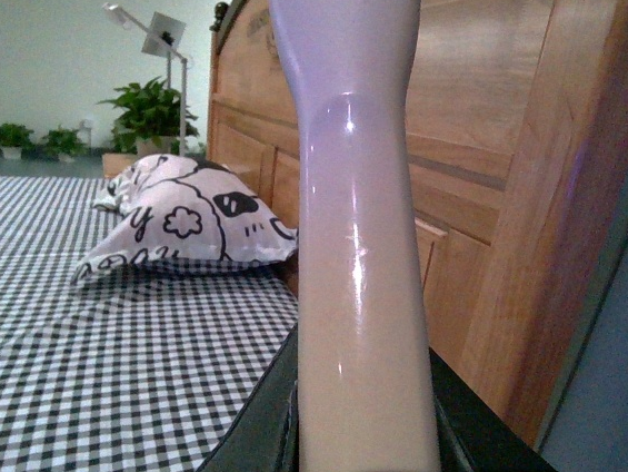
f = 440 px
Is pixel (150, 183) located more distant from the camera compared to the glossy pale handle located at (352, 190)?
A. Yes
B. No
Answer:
A
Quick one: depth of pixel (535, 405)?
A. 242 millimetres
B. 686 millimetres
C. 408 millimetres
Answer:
C
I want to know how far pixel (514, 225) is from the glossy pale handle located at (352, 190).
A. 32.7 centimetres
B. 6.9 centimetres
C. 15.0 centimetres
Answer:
A
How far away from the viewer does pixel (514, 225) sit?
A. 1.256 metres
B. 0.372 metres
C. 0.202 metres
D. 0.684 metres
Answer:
B
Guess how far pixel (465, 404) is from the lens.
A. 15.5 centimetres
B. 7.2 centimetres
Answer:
B
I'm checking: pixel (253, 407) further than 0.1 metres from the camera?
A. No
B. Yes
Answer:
A
